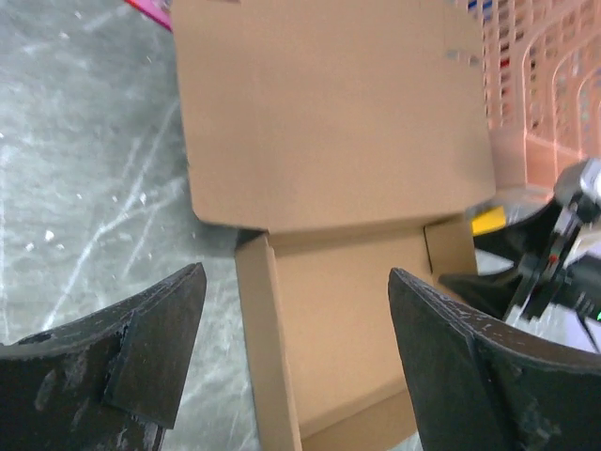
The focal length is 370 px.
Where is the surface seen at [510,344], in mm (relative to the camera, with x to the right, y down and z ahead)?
(45, 25, 77)

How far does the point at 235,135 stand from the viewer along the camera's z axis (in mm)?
261

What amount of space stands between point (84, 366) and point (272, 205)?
21.1cm

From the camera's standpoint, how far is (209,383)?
0.996 feet

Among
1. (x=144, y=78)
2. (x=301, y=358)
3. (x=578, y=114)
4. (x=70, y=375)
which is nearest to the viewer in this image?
(x=70, y=375)

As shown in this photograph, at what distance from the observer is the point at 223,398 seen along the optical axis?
0.309m

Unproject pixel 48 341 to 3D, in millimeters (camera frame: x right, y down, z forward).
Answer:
(-52, 24, 76)

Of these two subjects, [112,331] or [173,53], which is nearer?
[112,331]

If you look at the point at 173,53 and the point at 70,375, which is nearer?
the point at 70,375

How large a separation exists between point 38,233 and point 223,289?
13.9 centimetres

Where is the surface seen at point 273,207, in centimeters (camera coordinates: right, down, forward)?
(-1.9, -1.6, 27.4)

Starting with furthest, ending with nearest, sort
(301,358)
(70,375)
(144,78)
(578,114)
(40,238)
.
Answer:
(578,114)
(301,358)
(144,78)
(40,238)
(70,375)

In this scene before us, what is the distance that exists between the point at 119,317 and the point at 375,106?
30.7 cm

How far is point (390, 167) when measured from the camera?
13.66 inches

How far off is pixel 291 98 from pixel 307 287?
0.174 metres

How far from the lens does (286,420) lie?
0.270m

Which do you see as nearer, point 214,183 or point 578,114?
point 214,183

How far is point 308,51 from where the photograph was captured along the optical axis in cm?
30.5

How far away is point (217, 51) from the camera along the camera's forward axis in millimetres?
261

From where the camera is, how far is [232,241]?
321mm

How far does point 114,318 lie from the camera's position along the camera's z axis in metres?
0.090

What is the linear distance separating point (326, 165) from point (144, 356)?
235 mm

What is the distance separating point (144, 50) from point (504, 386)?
12.67 inches
